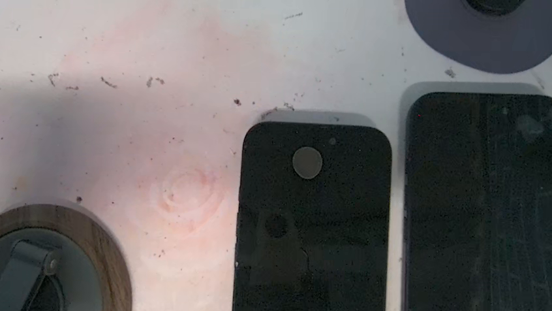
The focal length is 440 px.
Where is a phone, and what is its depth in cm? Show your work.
Pixel: (312, 199)
Endpoints: (233, 288), (384, 297)
Apparent size = sqrt((384 - 233)^2 + (297 - 288)^2) = 151 px
Physical size: about 7.2 cm
Depth = focal length * physical size / apparent size = 440 * 7.2 / 151 = 21.0 cm
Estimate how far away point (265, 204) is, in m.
0.218
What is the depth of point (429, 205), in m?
0.213
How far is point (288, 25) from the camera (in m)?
0.233
